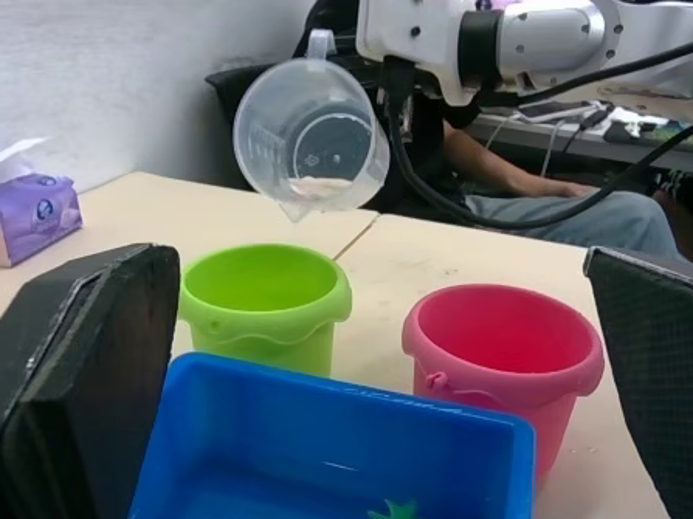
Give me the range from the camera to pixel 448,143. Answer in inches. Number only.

42.3

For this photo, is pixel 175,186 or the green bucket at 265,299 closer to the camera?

green bucket at 265,299

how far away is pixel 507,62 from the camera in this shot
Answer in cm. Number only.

34.2

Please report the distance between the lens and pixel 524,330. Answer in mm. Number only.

359

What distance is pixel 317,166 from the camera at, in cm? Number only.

38.1

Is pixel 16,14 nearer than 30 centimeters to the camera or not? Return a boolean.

False

